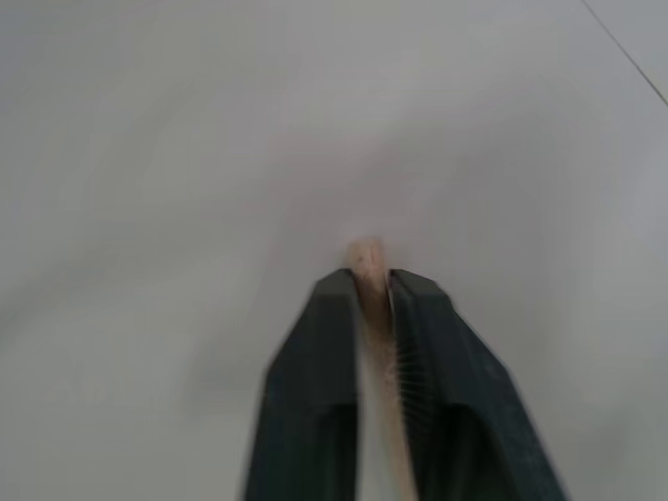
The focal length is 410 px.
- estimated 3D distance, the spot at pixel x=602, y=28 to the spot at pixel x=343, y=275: 13.0 cm
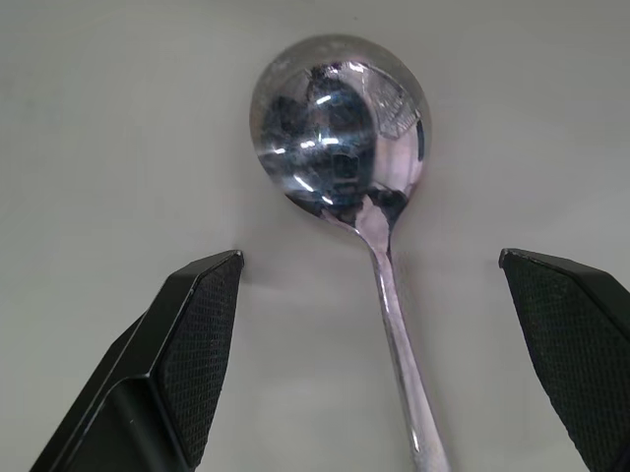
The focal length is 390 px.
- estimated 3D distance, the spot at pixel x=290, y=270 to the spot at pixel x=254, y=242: 1.2 cm
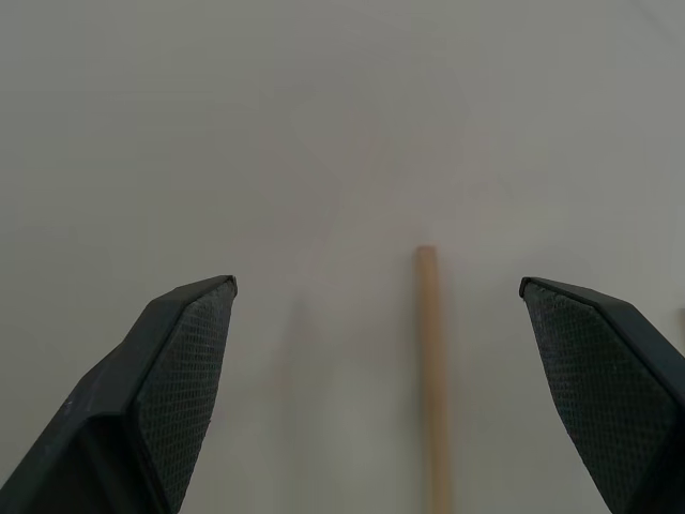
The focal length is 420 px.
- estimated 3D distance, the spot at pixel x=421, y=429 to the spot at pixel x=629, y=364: 8.3 cm
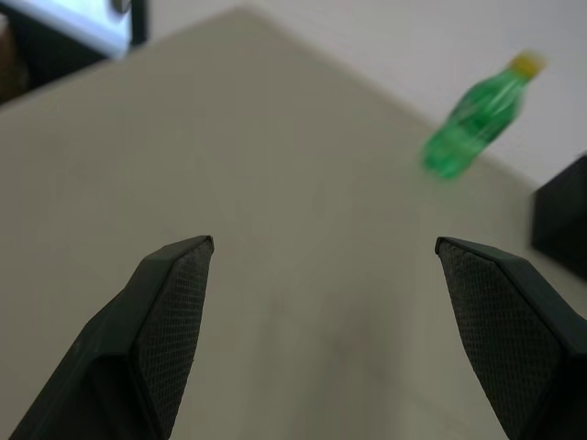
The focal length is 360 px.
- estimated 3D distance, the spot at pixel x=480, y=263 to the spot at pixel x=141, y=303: 7.1 cm
